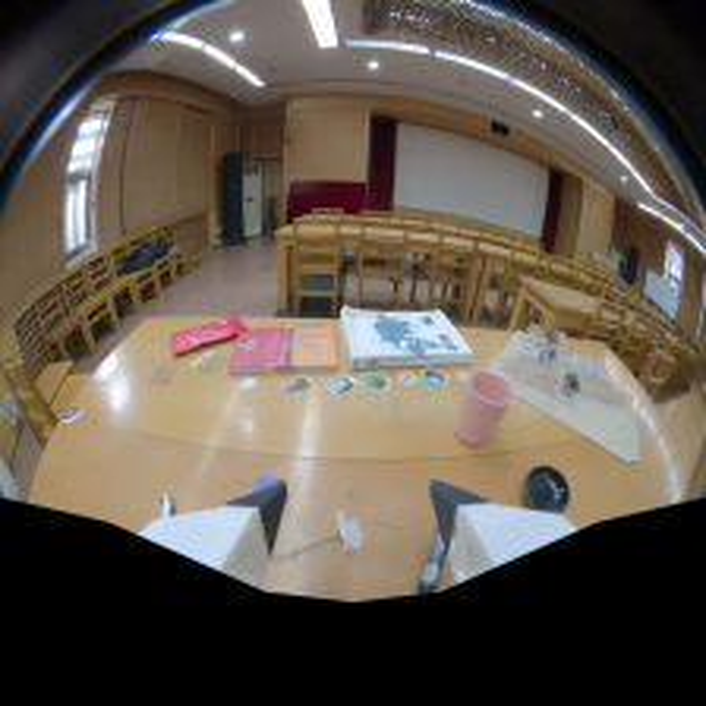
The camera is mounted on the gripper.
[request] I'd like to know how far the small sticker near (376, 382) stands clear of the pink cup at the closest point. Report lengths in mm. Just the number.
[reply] 148
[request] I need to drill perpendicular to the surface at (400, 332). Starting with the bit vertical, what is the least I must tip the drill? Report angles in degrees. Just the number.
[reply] 1
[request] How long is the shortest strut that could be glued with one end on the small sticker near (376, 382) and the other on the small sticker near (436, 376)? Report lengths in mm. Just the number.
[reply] 70
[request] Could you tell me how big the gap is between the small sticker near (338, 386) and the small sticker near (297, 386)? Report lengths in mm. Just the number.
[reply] 29
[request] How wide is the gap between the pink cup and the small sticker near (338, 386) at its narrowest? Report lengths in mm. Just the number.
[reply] 200
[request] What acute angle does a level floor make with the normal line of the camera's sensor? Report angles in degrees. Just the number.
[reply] 34
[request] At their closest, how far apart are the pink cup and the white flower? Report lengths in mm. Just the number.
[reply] 214
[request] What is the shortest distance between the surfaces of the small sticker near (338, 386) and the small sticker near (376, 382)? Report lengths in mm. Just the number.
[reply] 13
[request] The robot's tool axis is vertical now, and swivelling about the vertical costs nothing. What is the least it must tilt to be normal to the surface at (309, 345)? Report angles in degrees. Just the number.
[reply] 1
